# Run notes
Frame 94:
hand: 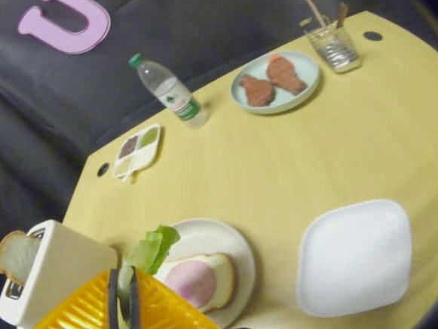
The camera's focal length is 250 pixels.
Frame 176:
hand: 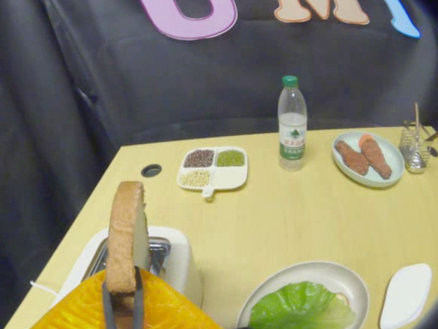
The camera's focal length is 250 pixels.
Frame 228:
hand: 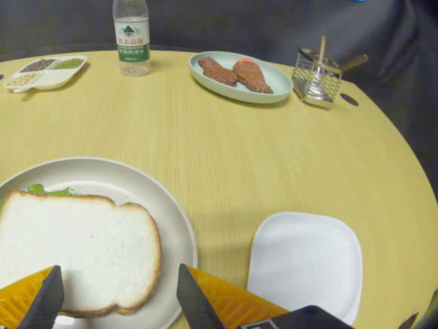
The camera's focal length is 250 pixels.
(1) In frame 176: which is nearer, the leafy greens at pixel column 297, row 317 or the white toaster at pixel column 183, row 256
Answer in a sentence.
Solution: In the comparison between the leafy greens at pixel column 297, row 317 and the white toaster at pixel column 183, row 256, the closer to the camera is the white toaster.
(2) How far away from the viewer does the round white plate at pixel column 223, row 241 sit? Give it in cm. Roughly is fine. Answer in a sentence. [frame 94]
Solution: Seen from the camera, the round white plate at pixel column 223, row 241 lies at a depth of 34 centimeters.
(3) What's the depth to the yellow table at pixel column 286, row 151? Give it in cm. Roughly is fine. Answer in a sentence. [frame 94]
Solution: From the lens, the yellow table at pixel column 286, row 151 is about 41 centimeters away.
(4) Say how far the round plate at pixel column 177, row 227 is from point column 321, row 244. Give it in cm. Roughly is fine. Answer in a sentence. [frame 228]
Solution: The distance separating the round plate at pixel column 177, row 227 and point column 321, row 244 is roughly 16 centimeters.
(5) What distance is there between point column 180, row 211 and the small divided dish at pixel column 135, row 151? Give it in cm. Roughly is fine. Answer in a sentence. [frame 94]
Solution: Point column 180, row 211 and the small divided dish at pixel column 135, row 151 are 29 centimeters apart.
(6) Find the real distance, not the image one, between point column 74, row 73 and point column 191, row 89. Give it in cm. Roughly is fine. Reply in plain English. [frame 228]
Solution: Straight-line distance, point column 74, row 73 to point column 191, row 89: 24 centimeters.
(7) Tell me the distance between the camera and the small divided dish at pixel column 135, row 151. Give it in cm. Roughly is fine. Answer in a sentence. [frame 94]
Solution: The small divided dish at pixel column 135, row 151 appears at a camera distance of 65 centimeters.
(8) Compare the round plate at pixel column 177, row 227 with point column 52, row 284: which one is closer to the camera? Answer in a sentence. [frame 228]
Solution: Between point column 52, row 284 and the round plate at pixel column 177, row 227, the nearer to the camera turns out to be point column 52, row 284.
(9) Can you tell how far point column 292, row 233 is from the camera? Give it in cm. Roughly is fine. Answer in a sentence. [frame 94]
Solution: The estimated depth of point column 292, row 233 from the camera is 31 centimeters.
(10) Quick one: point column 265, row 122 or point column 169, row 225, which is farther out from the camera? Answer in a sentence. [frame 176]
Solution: Between point column 265, row 122 and point column 169, row 225, the one that lies farther from the camera is point column 265, row 122.
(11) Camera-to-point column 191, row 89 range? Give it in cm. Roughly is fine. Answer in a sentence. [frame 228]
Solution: The camera sees point column 191, row 89 at a depth of 45 centimeters.
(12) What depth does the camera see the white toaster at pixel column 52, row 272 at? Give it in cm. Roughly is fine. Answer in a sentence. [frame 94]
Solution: The depth of the white toaster at pixel column 52, row 272 is 27 centimeters.
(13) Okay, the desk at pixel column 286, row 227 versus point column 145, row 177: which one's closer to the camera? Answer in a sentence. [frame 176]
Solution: Comparing the desk at pixel column 286, row 227 with point column 145, row 177, the nearer to the camera is the desk at pixel column 286, row 227.
